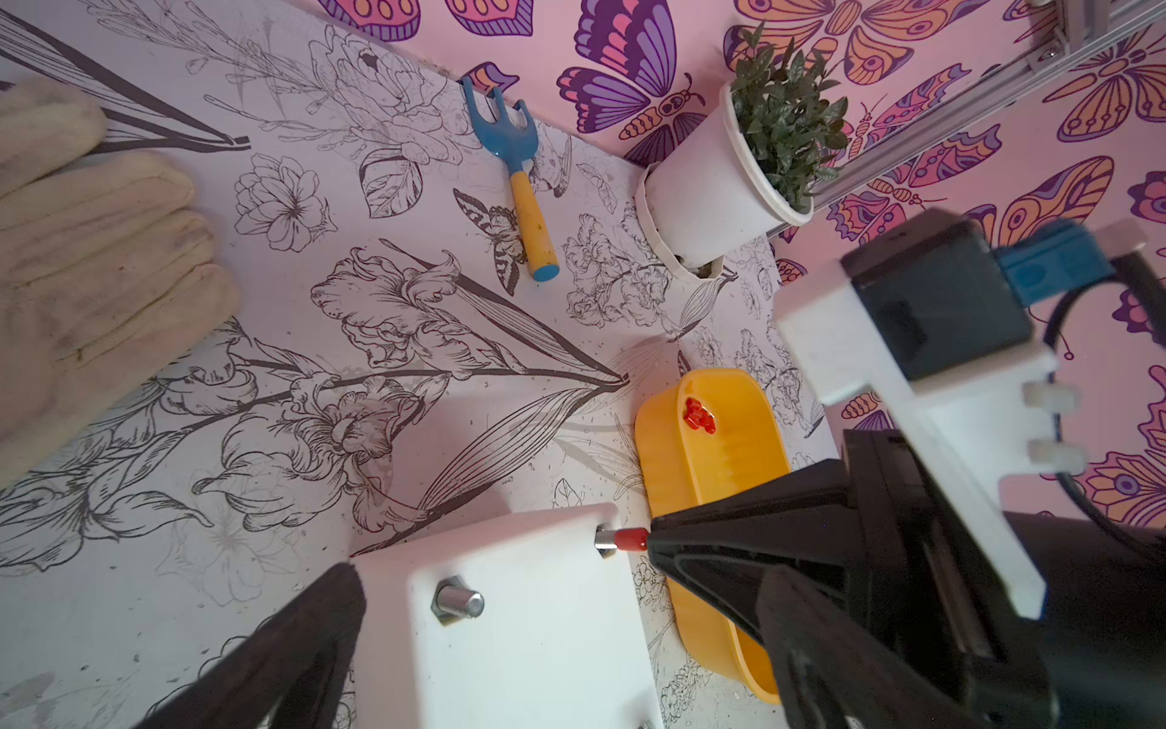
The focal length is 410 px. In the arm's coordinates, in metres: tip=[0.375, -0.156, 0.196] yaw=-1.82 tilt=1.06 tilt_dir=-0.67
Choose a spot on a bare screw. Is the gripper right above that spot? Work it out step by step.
Bare screw: at (459, 599)
Spot straight below the gripper: (441, 583)
Gap right in the picture ≈ 0.003 m
Gap up in the picture ≈ -0.005 m
Picture right, in the arm's axes = (cos(yaw), sin(yaw)) = (cos(-1.82), sin(-1.82)) = (-0.247, -0.969)
Picture up, in the arm's axes = (-sin(yaw), cos(yaw)) = (0.969, -0.247)
Move = gap right * picture right + gap up * picture up = 0.003 * (-0.247, -0.969) + (-0.005) * (0.969, -0.247) = (-0.006, -0.002) m
Target = tip + move = (0.375, -0.156) + (-0.006, -0.002) = (0.369, -0.158) m
Distance to move = sqrt((-0.006)^2 + (-0.002)^2) = 0.006 m
Lined up (within 0.02 m)? 0.006 < 0.02, so yes
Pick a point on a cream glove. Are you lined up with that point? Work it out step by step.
Cream glove: at (93, 253)
Spot straight below the gripper: (441, 583)
Gap right in the picture ≈ -0.153 m
Gap up in the picture ≈ 0.130 m
Picture right, in the arm's axes = (cos(yaw), sin(yaw)) = (cos(-1.82), sin(-1.82)) = (-0.247, -0.969)
Picture up, in the arm's axes = (-sin(yaw), cos(yaw)) = (0.969, -0.247)
Move = gap right * picture right + gap up * picture up = -0.153 * (-0.247, -0.969) + 0.130 * (0.969, -0.247) = (0.164, 0.116) m
Target = tip + move = (0.375, -0.156) + (0.164, 0.116) = (0.539, -0.040) m
Distance to move = sqrt(0.164^2 + 0.116^2) = 0.201 m
Lined up (within 0.02 m)? 0.201 >= 0.02, so no
